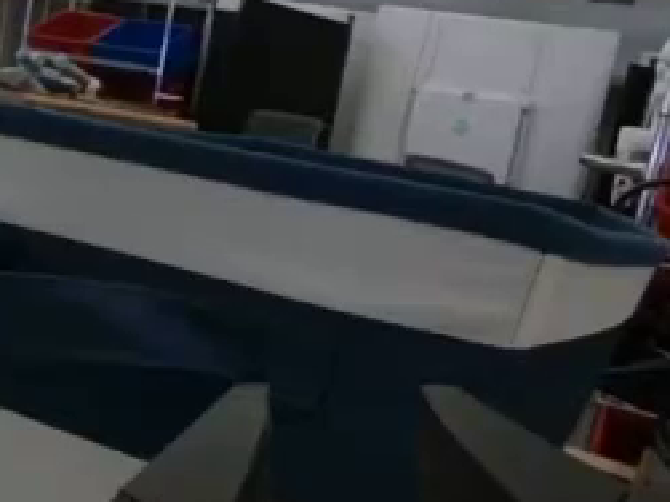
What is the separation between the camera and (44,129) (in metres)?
0.247

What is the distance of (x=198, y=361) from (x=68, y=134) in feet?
0.249

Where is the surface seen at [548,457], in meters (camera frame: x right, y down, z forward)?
(0.021, 0.020, 0.085)

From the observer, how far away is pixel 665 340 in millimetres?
586

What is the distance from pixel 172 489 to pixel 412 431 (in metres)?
0.143

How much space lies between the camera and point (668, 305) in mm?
588

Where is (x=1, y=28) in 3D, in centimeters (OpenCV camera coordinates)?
(-210.4, -140.2, 533.2)

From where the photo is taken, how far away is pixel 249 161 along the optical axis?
21.8 cm

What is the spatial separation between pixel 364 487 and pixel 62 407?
0.098m

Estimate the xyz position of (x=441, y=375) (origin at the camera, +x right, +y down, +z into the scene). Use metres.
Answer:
(0.025, 0.030, 0.209)

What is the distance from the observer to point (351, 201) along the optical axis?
8.22 inches

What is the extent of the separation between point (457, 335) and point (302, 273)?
40 mm

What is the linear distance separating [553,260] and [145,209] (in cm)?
10.7

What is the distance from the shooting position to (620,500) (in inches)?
2.98

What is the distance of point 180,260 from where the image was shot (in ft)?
0.752

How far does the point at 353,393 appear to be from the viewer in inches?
8.43

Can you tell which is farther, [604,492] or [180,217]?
[180,217]

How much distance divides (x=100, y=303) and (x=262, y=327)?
47mm

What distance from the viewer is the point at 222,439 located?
0.087 meters
